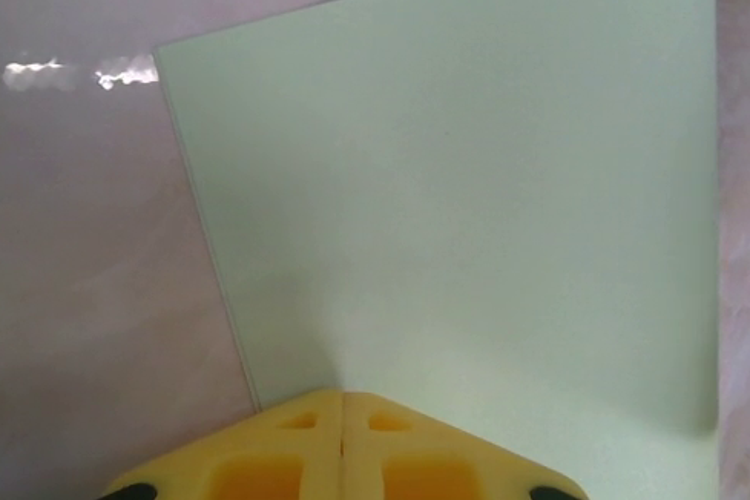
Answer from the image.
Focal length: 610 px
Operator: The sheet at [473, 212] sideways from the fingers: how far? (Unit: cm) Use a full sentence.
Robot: The horizontal offset in the image from the tool tip to the sheet at [473, 212] is 2.0 cm to the right.
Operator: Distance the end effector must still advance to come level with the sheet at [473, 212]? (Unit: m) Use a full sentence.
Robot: Looking down the gripper's axis, the fingertips are behind the sheet at [473, 212] by 0.016 m.
